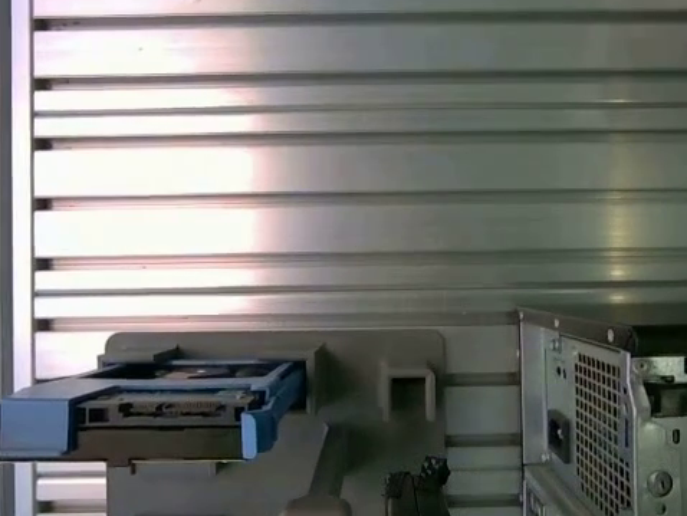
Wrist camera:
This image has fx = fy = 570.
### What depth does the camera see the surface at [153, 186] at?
15.1 inches

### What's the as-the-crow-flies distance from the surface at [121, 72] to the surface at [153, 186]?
3.1 inches

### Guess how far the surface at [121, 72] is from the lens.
15.2 inches

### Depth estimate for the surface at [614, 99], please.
14.4 inches

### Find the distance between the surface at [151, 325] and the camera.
14.9 inches

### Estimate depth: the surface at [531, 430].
13.7 inches

